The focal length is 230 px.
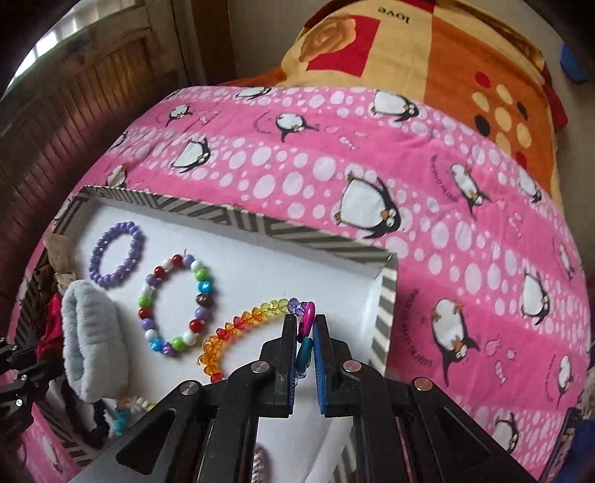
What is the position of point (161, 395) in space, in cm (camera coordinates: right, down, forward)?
(-9.4, 8.9, 11.6)

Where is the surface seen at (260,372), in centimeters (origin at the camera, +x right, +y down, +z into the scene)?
(-1.3, 3.7, 7.0)

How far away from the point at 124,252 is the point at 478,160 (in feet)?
1.197

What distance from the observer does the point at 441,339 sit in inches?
5.30

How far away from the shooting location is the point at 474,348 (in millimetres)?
128

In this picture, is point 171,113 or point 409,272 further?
point 171,113

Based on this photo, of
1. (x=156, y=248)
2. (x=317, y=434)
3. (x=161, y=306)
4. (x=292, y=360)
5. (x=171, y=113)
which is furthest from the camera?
(x=171, y=113)

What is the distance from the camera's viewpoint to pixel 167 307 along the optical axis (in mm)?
144

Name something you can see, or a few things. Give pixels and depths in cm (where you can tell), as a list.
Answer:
- multicoloured bead bracelet [177, 301]
- pink penguin blanket [409, 178]: 17.3 cm
- rainbow crystal bracelet [237, 324]

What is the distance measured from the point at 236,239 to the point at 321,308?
0.259 feet

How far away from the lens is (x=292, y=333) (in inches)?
3.87

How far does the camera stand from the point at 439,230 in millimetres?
161

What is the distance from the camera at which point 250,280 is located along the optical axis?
153 mm

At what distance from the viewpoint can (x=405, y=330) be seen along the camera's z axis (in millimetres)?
140

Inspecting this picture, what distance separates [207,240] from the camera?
0.167m

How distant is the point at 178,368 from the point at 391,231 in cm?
18.3

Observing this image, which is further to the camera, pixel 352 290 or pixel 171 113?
pixel 171 113

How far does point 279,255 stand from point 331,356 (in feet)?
0.302
